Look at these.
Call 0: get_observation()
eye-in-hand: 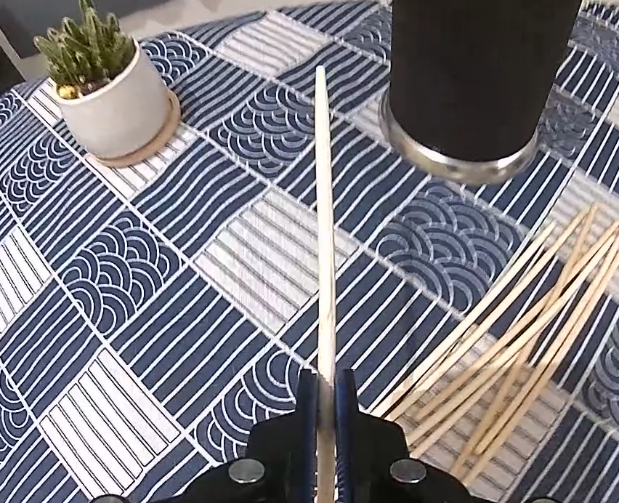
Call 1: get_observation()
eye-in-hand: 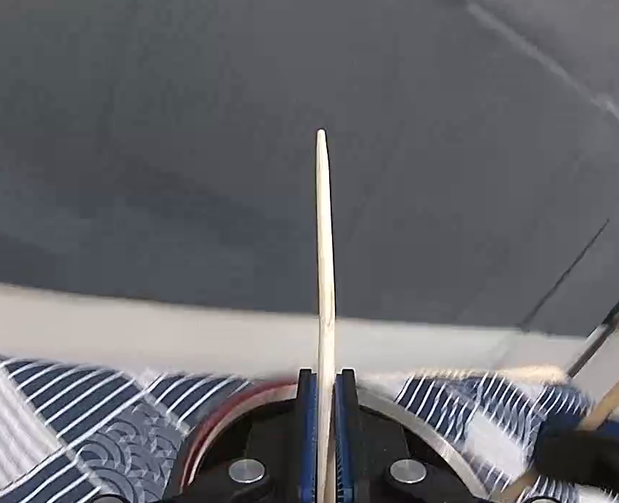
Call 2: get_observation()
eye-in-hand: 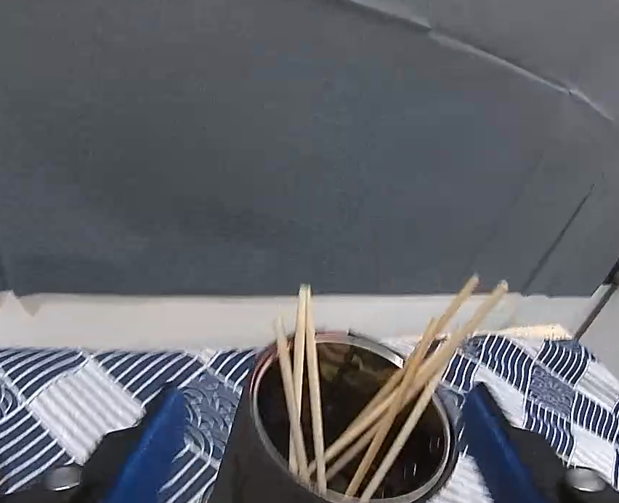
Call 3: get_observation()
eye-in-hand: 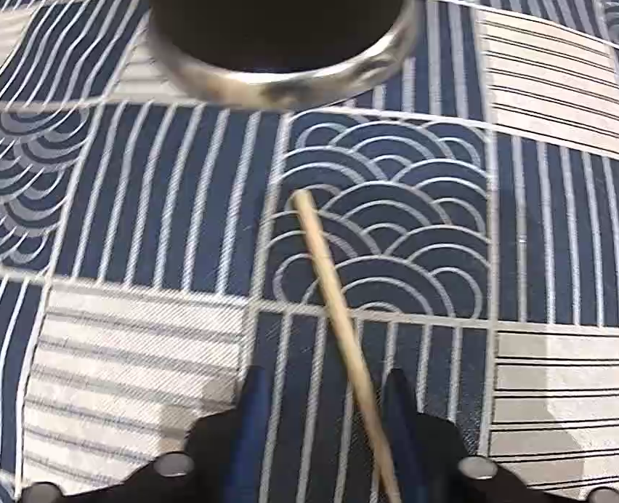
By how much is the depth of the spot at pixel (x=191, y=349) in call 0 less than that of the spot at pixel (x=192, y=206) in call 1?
6.3 cm

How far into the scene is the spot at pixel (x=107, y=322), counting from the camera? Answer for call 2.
~42.2 cm

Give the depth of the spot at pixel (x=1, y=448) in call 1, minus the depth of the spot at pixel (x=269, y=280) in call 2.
-26.4 cm

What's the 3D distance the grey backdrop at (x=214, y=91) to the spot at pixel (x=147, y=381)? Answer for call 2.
~24.3 cm

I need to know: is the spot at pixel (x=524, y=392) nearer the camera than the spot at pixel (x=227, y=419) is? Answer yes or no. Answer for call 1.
No

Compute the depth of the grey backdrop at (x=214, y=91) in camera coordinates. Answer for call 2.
~32.6 cm

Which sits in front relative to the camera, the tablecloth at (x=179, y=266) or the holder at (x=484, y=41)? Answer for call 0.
The holder

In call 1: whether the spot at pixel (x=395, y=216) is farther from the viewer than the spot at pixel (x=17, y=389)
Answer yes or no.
Yes

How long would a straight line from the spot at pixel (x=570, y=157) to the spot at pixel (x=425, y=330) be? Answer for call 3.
~9.3 cm

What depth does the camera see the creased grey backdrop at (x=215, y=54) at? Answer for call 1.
~24.7 cm

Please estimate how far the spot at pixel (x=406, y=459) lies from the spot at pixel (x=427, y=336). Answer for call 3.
~4.9 cm

